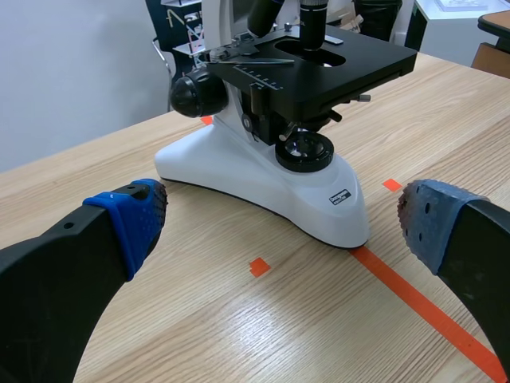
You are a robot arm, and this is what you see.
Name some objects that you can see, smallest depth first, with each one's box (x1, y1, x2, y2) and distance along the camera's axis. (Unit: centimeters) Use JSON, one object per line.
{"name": "white and black microscope", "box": [155, 0, 417, 248], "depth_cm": 23.3}
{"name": "orange tape strip", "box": [350, 247, 508, 383], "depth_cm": 25.8}
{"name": "orange tape strip", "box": [249, 258, 271, 278], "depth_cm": 33.6}
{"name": "orange tape strip", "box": [382, 179, 402, 192], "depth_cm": 41.4}

